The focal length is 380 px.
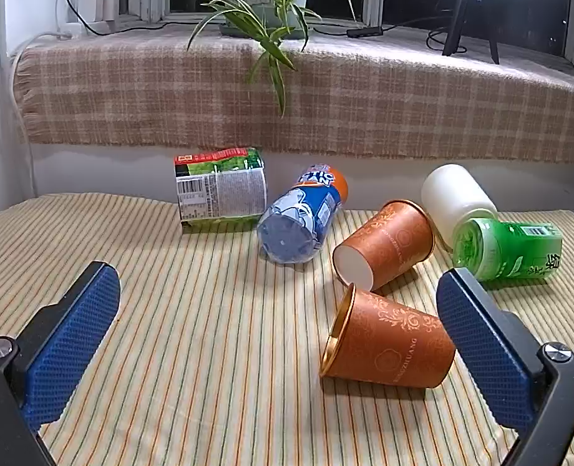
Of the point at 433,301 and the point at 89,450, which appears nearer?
the point at 89,450

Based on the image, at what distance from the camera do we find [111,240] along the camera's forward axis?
39.3 centimetres

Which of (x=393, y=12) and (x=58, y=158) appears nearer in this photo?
(x=58, y=158)

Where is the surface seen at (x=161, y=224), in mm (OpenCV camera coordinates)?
(-146, -7, 434)

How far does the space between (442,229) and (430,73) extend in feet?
0.650

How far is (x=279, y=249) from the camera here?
0.376 meters

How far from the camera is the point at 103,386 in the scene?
0.803 feet

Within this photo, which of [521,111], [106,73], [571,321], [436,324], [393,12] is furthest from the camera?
[393,12]

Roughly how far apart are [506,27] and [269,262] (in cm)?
132.1

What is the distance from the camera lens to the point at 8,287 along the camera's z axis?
0.299m

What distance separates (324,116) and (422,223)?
193 mm

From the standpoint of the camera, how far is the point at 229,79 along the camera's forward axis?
0.430 meters

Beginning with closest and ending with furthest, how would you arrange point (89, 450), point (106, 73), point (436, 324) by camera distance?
1. point (89, 450)
2. point (436, 324)
3. point (106, 73)

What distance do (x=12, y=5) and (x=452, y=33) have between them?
66.8cm

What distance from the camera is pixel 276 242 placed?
374 millimetres

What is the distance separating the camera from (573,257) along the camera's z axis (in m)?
0.407

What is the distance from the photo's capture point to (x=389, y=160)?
498 mm

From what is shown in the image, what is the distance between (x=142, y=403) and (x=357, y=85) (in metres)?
0.407

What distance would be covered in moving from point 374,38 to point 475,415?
0.600 metres

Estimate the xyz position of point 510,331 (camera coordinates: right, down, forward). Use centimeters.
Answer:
(5.2, 2.5, 7.8)

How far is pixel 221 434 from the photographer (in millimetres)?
229

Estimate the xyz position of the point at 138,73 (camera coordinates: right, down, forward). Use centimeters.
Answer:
(-18.5, -19.1, 41.8)

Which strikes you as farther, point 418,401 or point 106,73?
point 106,73
